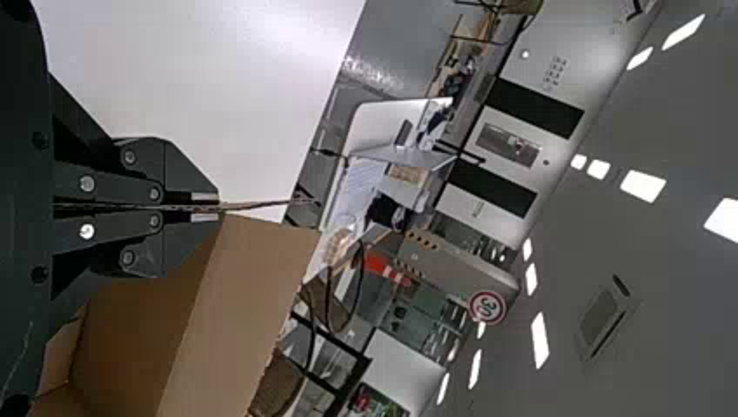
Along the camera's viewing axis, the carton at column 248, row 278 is 30.0 cm out.
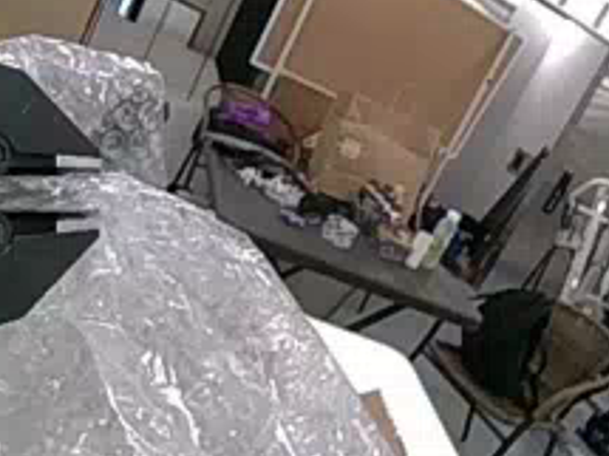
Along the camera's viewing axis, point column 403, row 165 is 194.2 cm out.
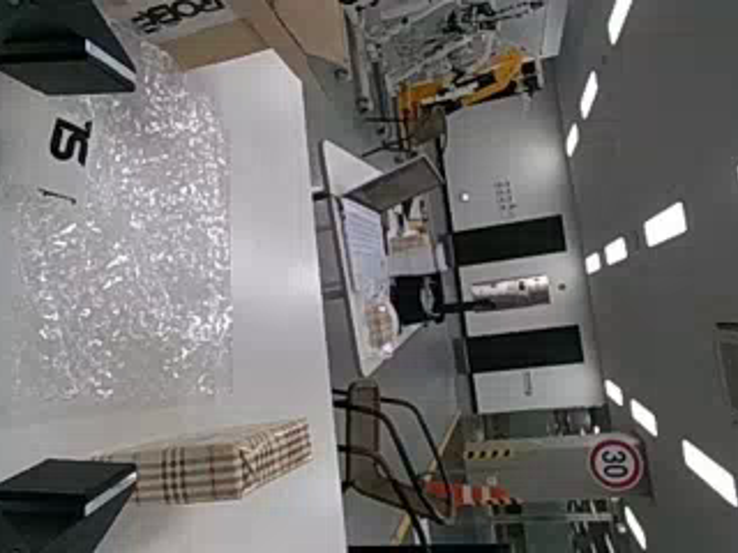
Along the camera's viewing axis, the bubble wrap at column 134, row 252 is 34.6 cm out.
